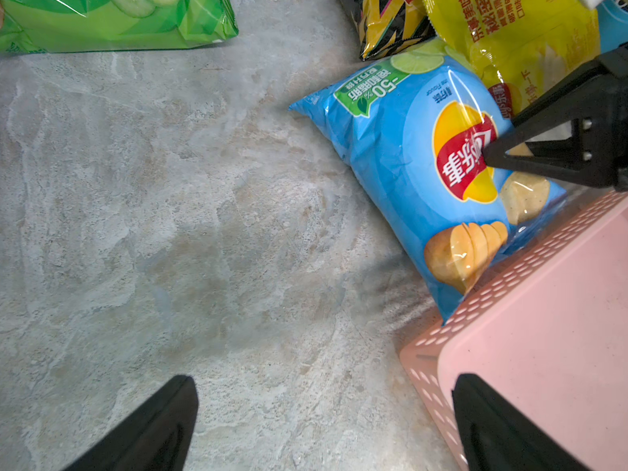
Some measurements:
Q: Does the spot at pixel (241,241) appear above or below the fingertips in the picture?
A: above
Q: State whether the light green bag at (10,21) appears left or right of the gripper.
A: left
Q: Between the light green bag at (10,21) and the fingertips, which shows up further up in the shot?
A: the light green bag at (10,21)
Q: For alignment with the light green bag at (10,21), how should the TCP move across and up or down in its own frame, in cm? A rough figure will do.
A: left 25, up 13
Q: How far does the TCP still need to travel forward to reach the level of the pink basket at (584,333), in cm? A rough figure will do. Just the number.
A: 12
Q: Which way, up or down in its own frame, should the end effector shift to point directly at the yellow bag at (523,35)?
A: up
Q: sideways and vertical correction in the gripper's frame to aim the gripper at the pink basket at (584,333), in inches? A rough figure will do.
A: right 10, down 4
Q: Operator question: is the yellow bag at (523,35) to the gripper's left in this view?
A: no
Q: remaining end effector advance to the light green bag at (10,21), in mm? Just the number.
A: 197
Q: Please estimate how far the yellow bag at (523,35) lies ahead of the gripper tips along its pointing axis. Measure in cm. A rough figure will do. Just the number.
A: 25
